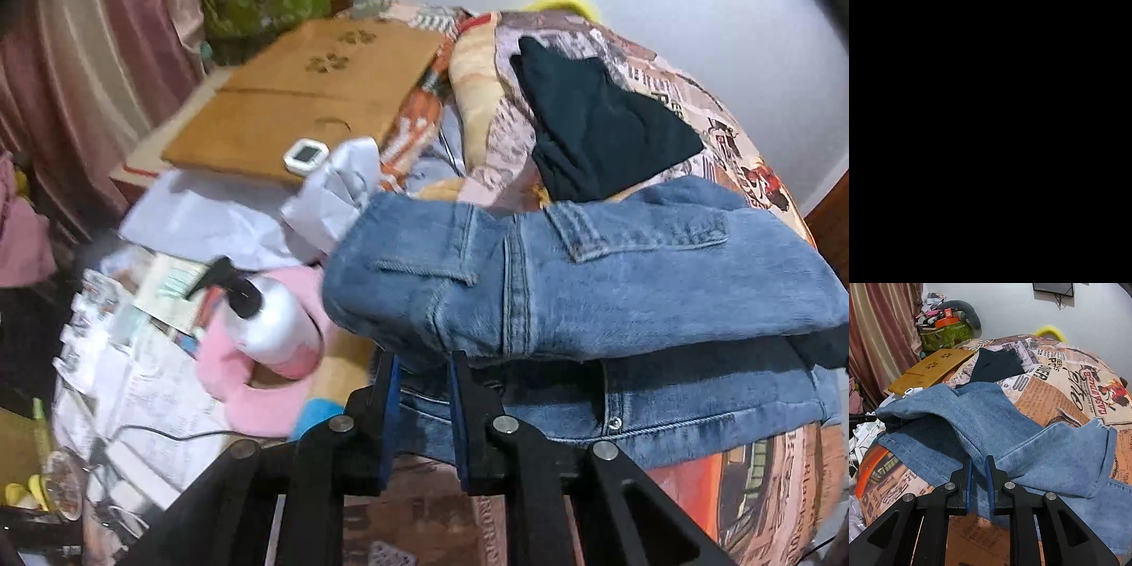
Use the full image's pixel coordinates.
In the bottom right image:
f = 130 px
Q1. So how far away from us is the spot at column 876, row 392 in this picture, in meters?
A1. 1.127 m

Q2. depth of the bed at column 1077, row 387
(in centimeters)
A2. 38.7 cm

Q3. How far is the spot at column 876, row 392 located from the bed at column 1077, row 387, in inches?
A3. 70.7 in

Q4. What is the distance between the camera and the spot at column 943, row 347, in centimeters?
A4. 137.4 cm

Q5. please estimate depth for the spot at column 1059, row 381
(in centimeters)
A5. 36.5 cm

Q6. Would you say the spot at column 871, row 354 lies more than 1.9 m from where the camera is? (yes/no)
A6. No

